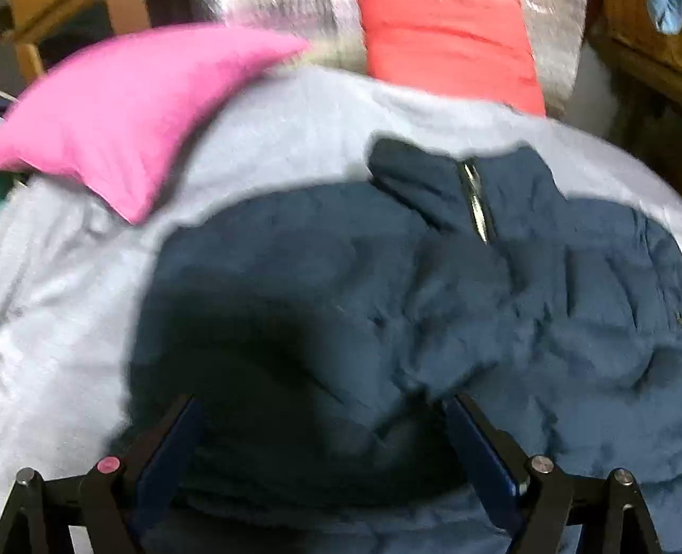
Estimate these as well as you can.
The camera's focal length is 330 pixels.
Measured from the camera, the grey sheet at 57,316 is 21cm away.
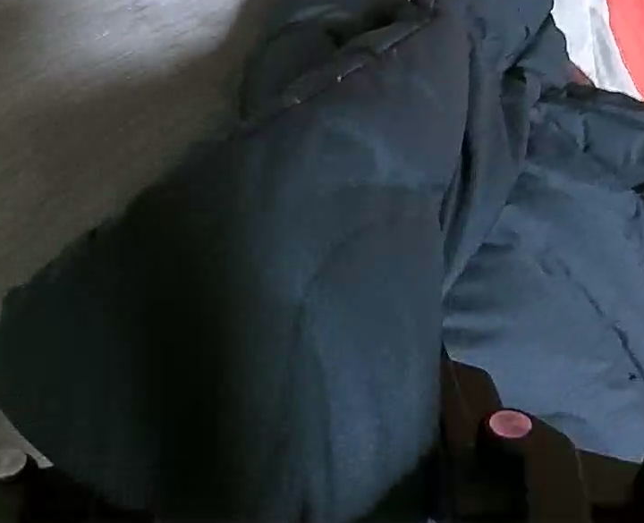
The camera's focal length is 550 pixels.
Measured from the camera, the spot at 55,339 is 8cm away.
